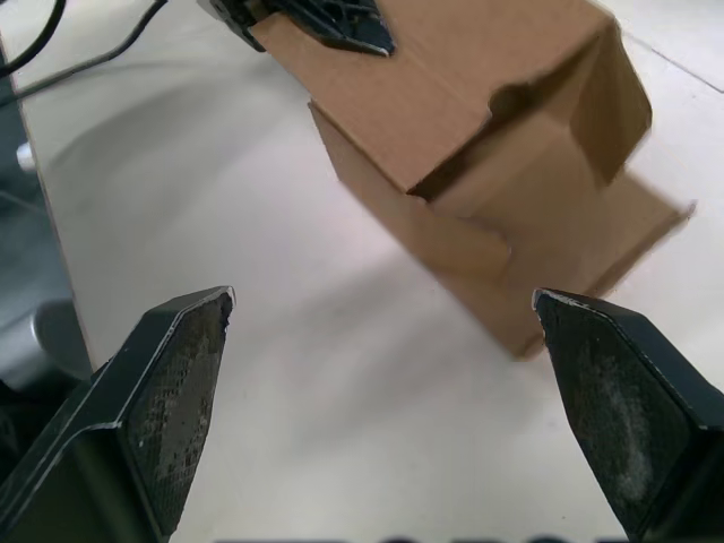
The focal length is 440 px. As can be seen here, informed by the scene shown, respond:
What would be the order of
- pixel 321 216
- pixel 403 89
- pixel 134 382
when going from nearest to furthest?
1. pixel 134 382
2. pixel 403 89
3. pixel 321 216

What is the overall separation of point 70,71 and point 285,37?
23.6cm

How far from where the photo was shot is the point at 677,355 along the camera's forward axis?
67mm

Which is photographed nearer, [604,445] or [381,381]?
[604,445]

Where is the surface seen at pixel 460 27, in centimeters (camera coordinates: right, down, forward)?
(3.8, -8.7, 16.0)

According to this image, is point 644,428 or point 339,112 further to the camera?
point 339,112

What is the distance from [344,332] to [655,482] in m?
0.14

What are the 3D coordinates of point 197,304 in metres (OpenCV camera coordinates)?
(-0.029, 0.007, 0.081)

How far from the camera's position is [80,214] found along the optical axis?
26.3cm

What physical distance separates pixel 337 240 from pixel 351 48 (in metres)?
0.09

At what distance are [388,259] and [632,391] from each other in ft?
0.49

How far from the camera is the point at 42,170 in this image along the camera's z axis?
0.943 feet

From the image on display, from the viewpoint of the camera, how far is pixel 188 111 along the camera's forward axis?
11.16 inches

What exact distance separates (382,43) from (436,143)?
0.05 m

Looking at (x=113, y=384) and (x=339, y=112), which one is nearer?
(x=113, y=384)

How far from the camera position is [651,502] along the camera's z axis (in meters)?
0.06

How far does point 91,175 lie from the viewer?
274mm

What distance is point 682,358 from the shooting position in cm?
6.6

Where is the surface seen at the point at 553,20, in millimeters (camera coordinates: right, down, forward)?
(69, -85, 151)

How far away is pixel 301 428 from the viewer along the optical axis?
0.18 metres

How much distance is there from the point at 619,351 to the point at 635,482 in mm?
20

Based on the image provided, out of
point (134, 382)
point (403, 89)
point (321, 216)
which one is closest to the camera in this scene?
point (134, 382)

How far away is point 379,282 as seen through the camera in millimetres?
209
